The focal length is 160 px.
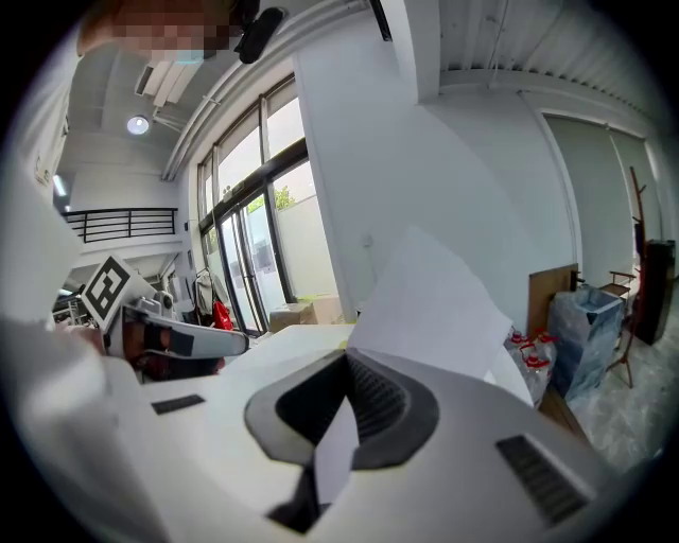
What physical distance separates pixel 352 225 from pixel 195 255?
12.738 ft

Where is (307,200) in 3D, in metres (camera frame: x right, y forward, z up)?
(-0.446, 1.910, 0.882)

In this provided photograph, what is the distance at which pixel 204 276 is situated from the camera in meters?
2.46

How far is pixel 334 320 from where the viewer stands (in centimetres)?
189.2

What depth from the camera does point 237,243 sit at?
253.0 centimetres

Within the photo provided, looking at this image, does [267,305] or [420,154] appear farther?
[267,305]

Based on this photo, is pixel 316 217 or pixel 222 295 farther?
pixel 222 295

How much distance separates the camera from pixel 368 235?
53.20 inches

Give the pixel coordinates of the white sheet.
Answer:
[434,297]

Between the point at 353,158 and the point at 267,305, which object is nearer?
the point at 353,158

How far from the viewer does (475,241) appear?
3.323ft

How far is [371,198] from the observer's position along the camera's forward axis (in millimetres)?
1290

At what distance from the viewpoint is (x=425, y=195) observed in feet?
3.65

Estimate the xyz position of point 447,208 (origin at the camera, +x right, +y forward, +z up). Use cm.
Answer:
(80.8, 106.4, 48.0)

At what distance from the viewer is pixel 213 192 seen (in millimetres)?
2749

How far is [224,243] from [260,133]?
7.122ft

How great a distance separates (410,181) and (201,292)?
353.4 centimetres

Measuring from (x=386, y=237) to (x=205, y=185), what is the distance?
4705 mm
